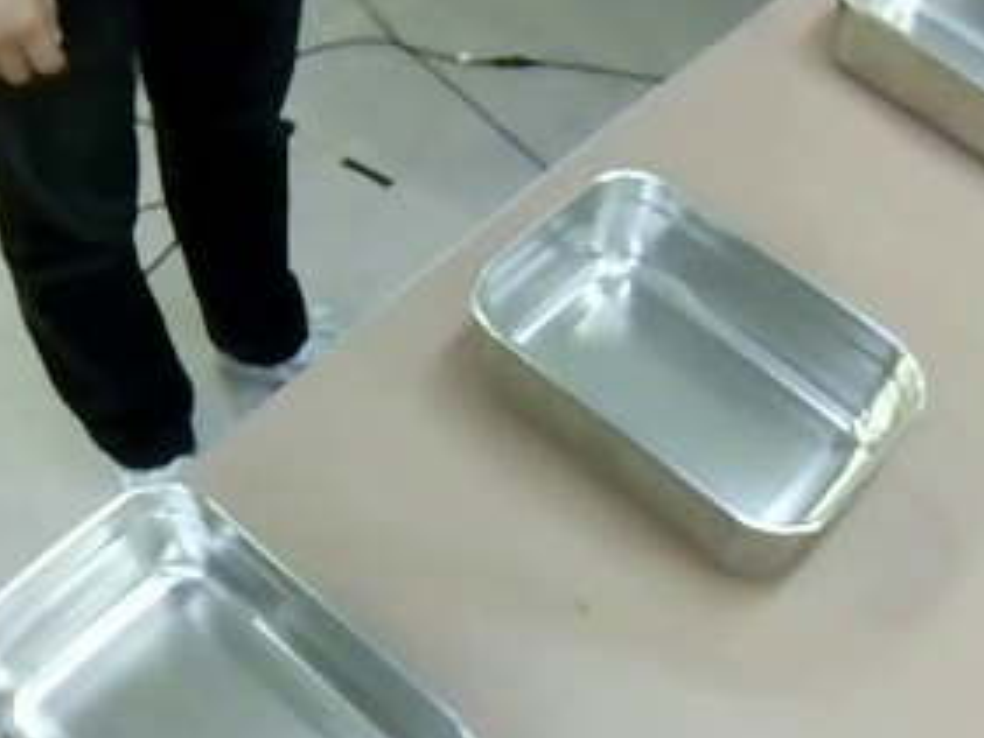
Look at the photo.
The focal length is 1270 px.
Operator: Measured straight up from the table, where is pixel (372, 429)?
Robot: 0 millimeters.
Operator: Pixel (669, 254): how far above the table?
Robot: 23 millimeters.
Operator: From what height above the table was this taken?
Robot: 478 millimeters.
